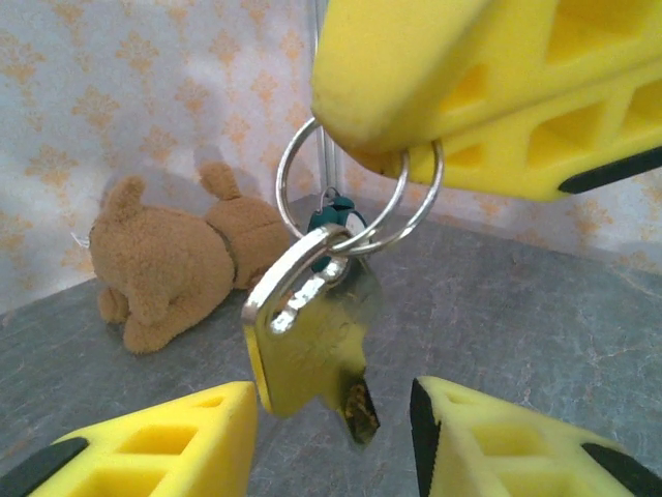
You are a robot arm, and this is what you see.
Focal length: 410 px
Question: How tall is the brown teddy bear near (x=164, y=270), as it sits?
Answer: 6.1 inches

